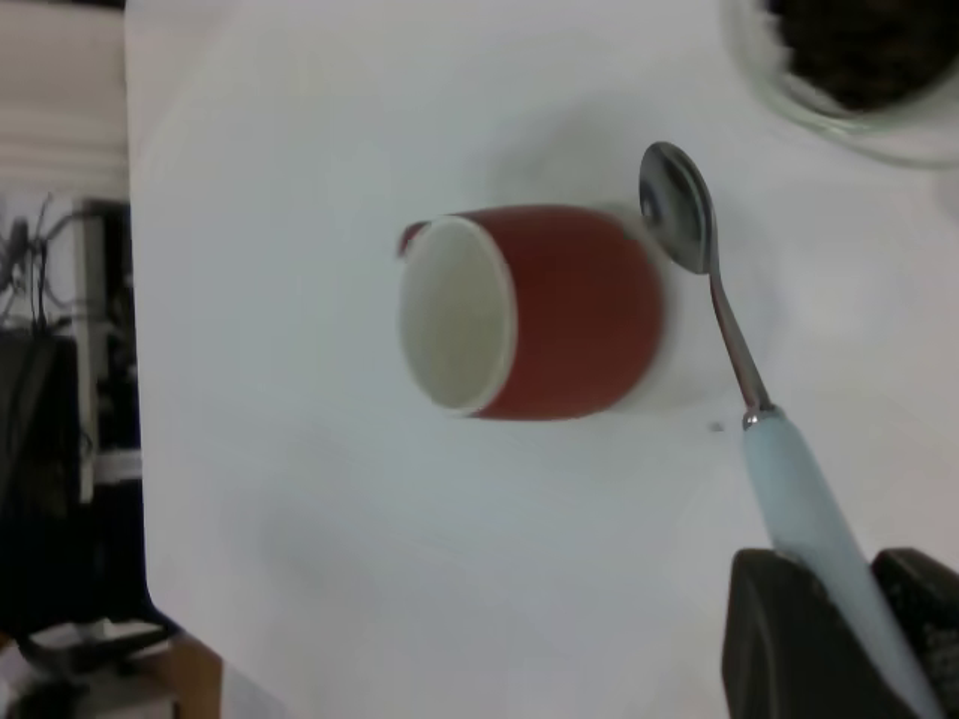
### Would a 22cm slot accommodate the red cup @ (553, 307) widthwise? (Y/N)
Y

